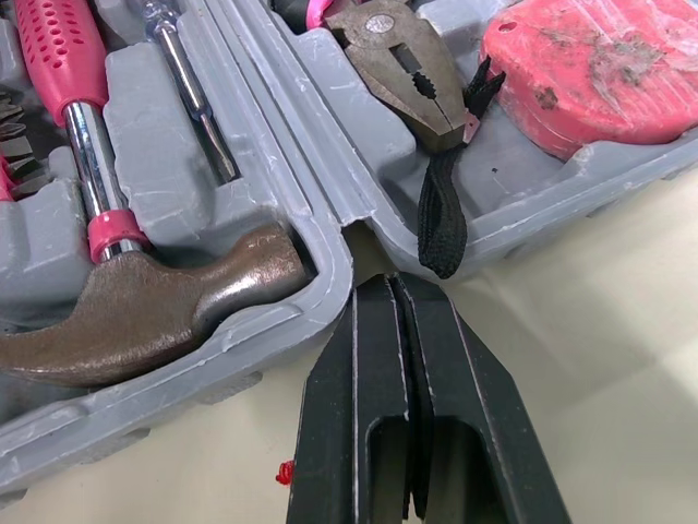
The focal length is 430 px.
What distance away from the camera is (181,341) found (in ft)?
0.262

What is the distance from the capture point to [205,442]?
0.315 feet

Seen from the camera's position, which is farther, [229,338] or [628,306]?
[628,306]

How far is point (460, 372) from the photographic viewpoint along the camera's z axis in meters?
0.063

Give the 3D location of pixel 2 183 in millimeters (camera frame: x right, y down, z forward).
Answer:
(-84, -20, 102)

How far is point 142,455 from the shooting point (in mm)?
97

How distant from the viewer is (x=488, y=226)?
0.088m

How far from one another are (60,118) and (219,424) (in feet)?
0.297

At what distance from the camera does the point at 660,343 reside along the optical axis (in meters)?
0.105

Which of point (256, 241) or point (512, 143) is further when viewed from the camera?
point (512, 143)

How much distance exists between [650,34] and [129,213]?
131mm

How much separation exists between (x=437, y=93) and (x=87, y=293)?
0.302 ft

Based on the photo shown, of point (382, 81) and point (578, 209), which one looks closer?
point (578, 209)

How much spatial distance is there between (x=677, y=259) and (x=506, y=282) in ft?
0.155

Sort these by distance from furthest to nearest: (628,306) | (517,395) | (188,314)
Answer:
(628,306) → (188,314) → (517,395)

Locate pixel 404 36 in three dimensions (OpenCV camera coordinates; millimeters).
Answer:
(15, -63, 116)

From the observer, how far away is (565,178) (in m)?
0.095

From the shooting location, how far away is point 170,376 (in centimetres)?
7.6

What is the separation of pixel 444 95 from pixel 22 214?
4.07 inches

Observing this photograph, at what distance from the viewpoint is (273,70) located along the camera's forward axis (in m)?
0.108

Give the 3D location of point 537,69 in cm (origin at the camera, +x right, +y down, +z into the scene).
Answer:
(4.5, -4.8, 10.2)

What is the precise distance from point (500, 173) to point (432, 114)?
0.025 meters

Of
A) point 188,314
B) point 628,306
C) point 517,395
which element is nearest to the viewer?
point 517,395
